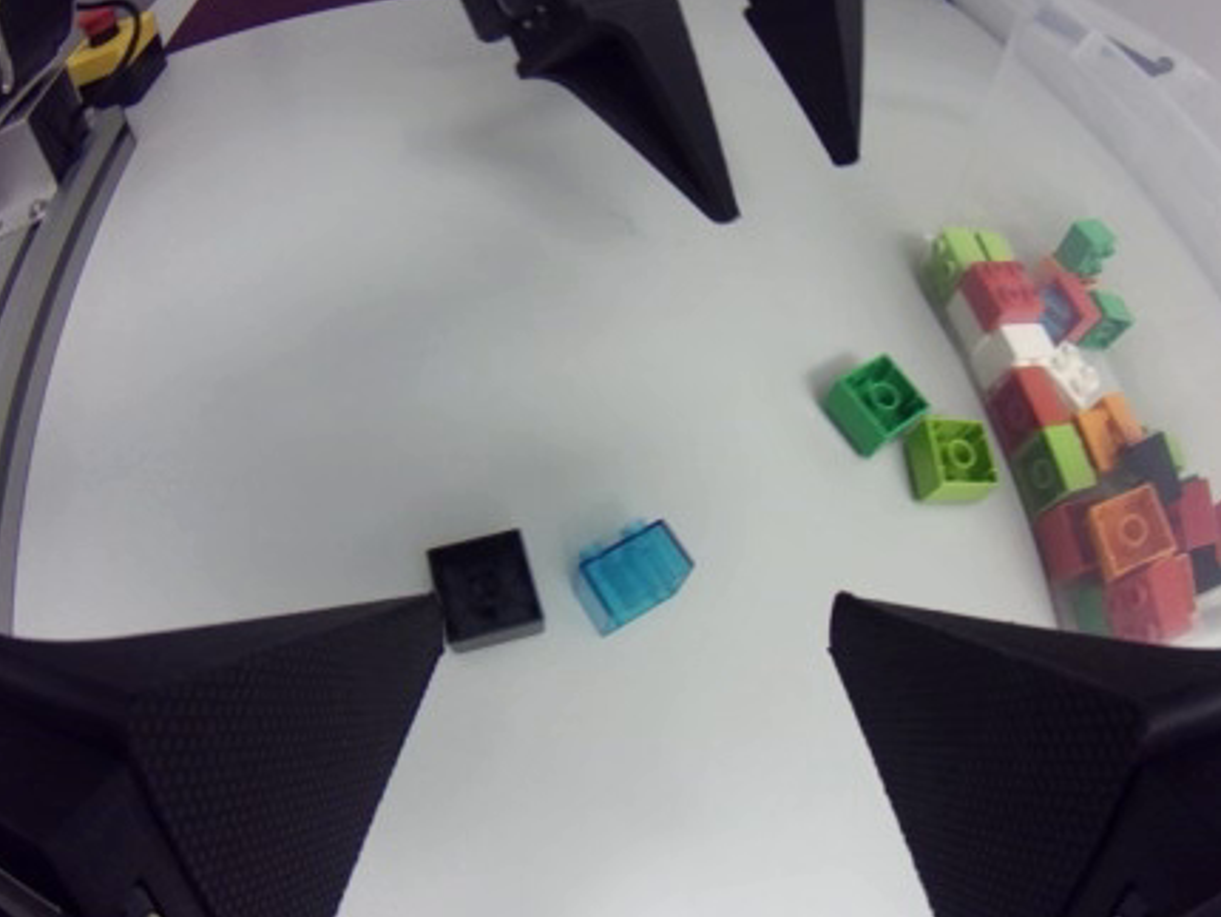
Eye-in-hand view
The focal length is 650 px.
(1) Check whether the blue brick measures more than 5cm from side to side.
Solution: No
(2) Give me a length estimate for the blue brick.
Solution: 3.6cm
